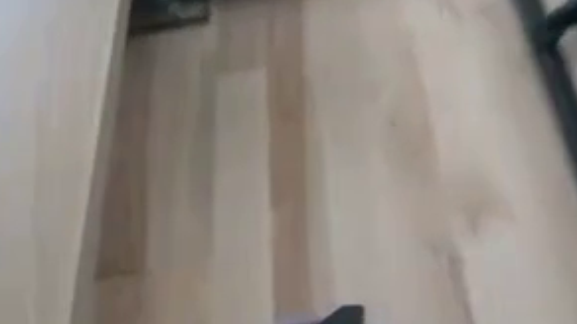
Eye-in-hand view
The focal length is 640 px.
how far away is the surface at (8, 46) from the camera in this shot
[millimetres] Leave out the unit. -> 430
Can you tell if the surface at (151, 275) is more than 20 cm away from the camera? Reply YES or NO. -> YES
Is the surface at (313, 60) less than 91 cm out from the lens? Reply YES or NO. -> YES
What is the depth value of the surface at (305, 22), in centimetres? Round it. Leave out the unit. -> 61
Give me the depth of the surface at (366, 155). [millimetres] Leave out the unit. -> 503
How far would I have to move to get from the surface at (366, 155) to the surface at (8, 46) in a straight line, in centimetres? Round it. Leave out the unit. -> 24
